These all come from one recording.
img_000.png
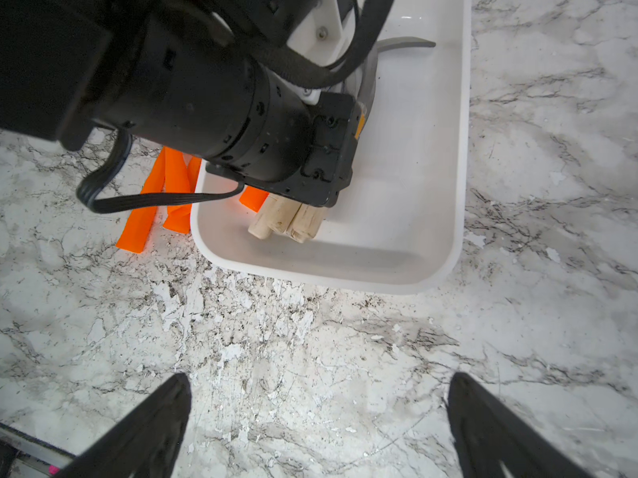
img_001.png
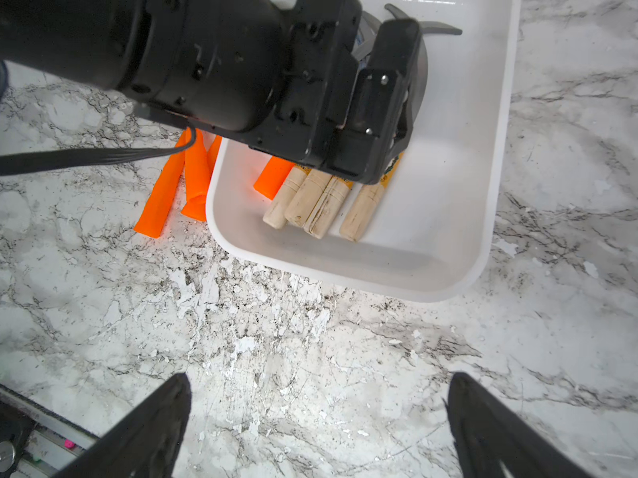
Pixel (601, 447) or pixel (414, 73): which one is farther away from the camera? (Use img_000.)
pixel (414, 73)
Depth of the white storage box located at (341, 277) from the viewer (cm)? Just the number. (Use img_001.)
23.0
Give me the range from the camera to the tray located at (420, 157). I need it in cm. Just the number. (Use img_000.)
31.2
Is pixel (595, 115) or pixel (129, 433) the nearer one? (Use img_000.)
pixel (129, 433)
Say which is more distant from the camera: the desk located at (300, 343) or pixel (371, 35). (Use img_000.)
desk located at (300, 343)
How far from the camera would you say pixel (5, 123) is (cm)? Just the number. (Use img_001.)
41.1
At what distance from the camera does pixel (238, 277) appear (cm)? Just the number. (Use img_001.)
31.2
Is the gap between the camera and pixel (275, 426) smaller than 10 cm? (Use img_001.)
No.
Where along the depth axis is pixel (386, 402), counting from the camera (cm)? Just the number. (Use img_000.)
26.9
